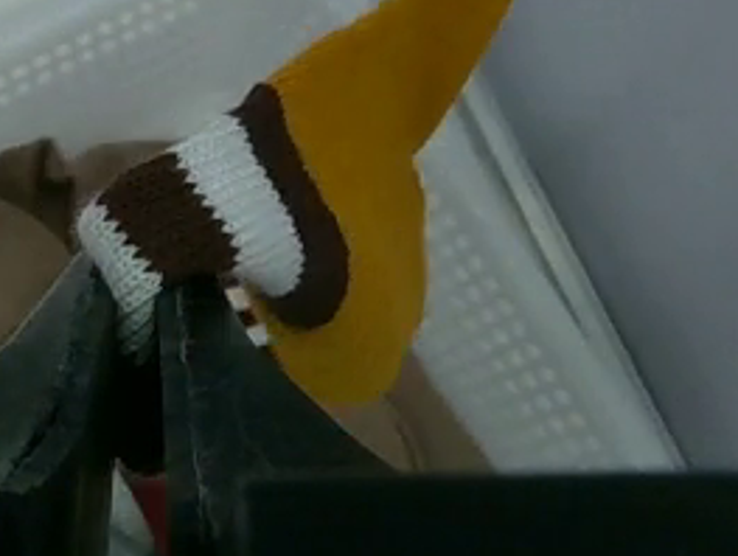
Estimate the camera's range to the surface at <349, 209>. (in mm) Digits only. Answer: 148
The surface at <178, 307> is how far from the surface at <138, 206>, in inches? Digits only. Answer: 0.8
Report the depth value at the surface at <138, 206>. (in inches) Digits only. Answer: 5.2
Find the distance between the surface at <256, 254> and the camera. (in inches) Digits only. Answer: 5.2
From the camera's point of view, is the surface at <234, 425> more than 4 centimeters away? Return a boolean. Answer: true
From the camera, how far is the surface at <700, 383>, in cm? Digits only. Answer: 55.1
